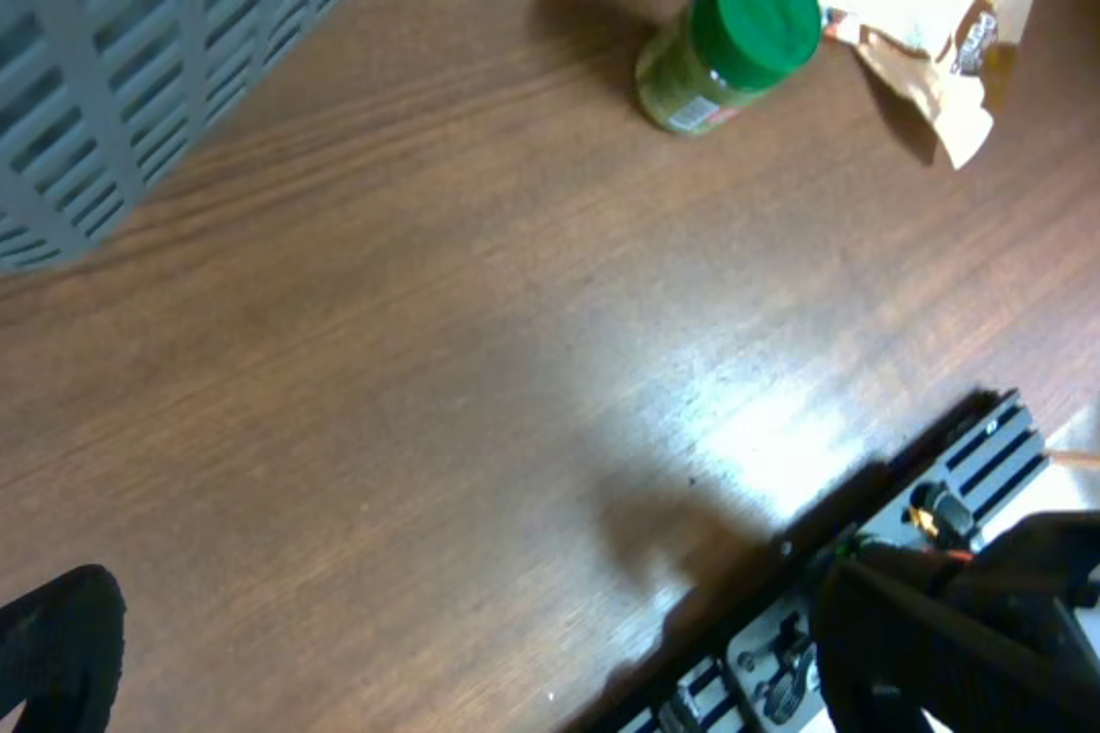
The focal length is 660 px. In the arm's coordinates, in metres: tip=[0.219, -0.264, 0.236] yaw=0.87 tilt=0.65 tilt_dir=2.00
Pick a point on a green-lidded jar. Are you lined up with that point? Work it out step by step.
Green-lidded jar: pixel (738, 43)
Going straight down, the gripper lands at: (335, 494)
Gap right in the image: about 0.180 m
Gap up in the image: about 0.224 m
Image right, in the arm's axes = (cos(yaw), sin(yaw)) = (cos(0.87), sin(0.87)) = (0.645, 0.764)
Image up, in the arm's axes = (-sin(yaw), cos(yaw)) = (-0.764, 0.645)
Move = gap right * image right + gap up * image up = 0.180 * (0.645, 0.764) + 0.224 * (-0.764, 0.645) = (-0.055, 0.282) m
Target = tip + move = (0.219, -0.264) + (-0.055, 0.282) = (0.164, 0.018) m
Length of the move = sqrt((-0.055)^2 + 0.282^2) = 0.287 m
Lined up (within 0.02 m)? 0.287 >= 0.02, so no
